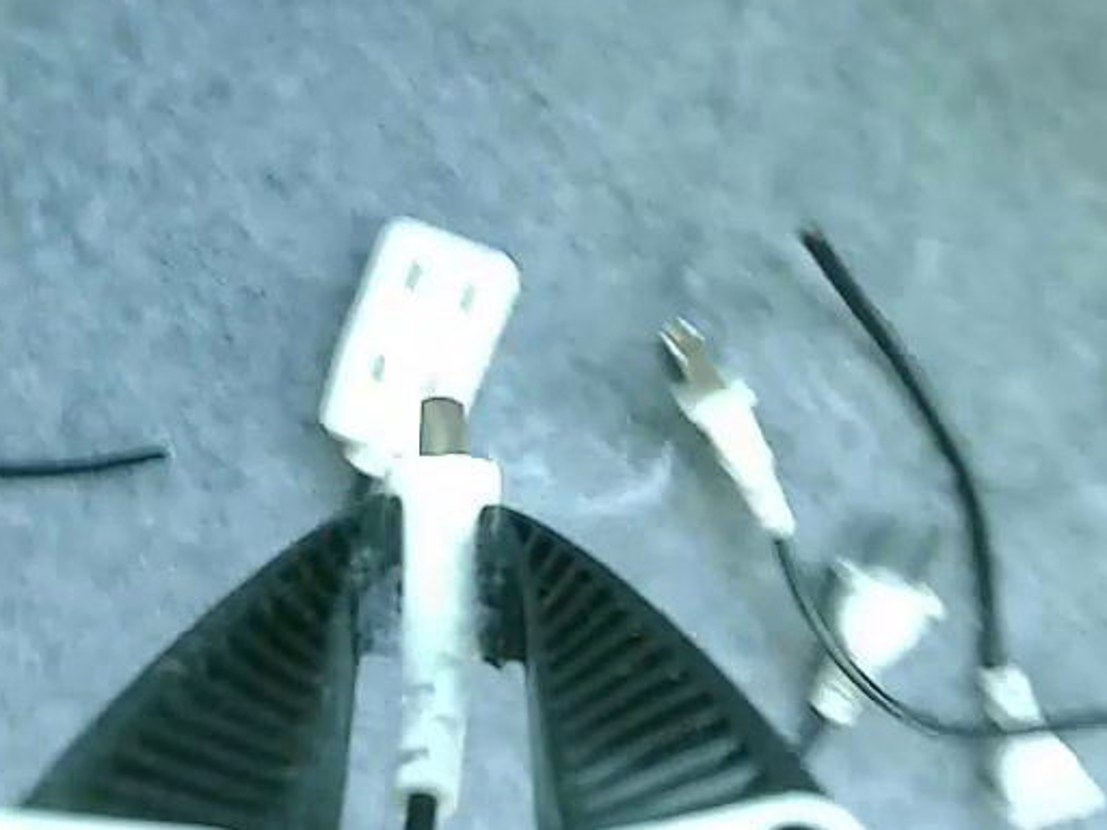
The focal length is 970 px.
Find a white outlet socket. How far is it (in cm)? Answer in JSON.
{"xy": [424, 333], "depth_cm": 21.0}
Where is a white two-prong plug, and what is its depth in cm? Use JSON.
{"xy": [433, 582], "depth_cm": 12.5}
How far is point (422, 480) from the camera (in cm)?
13.2
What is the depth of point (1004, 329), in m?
0.23
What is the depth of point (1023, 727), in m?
0.24
